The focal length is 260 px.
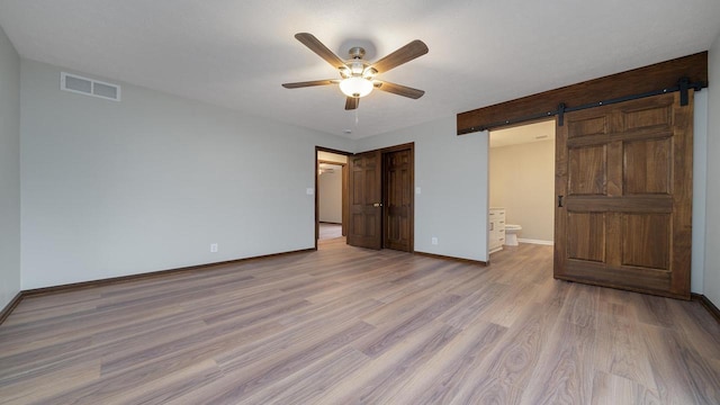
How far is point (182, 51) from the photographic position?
7.86 feet

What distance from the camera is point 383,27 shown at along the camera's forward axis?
6.69ft

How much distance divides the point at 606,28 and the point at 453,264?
3009 millimetres

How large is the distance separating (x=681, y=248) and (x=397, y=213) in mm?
3546

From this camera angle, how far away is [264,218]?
431 centimetres

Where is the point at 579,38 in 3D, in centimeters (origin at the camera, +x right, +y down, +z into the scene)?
(184, -137, 218)

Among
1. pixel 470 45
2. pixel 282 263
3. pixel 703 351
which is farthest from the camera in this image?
pixel 282 263

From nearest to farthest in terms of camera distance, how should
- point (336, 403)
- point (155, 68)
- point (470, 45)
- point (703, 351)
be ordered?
point (336, 403), point (703, 351), point (470, 45), point (155, 68)

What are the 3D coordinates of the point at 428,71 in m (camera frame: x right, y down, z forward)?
(0.71, -1.37, 2.72)

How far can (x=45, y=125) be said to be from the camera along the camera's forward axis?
262cm

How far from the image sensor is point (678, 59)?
2471 mm

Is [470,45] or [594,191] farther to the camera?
[594,191]

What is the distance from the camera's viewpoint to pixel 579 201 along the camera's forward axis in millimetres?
3027

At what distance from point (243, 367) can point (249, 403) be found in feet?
1.01

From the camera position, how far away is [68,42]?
89.6 inches

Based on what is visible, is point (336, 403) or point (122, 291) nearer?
point (336, 403)

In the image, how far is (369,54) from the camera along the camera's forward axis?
7.87 feet

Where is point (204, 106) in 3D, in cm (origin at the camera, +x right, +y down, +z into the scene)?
(-218, -134, 365)

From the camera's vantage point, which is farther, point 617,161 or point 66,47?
point 617,161

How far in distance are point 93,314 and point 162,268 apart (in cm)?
118

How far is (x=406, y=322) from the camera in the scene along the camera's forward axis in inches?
80.5

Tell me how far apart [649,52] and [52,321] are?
555 cm

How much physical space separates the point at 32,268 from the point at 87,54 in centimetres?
214
